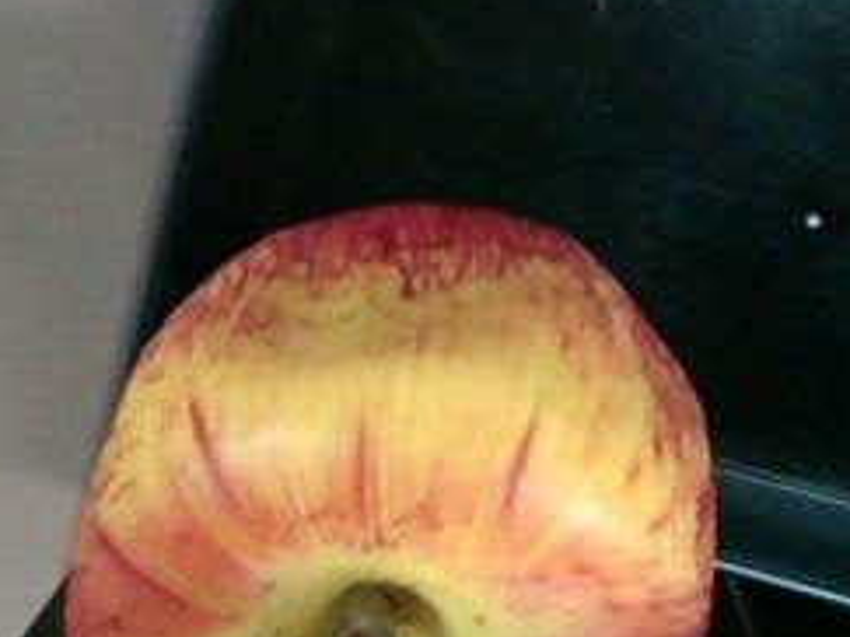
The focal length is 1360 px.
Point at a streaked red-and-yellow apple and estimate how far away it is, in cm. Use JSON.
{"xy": [390, 572], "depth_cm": 11.9}
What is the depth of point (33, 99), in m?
0.394
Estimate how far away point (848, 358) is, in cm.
39.1
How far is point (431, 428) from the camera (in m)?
0.118
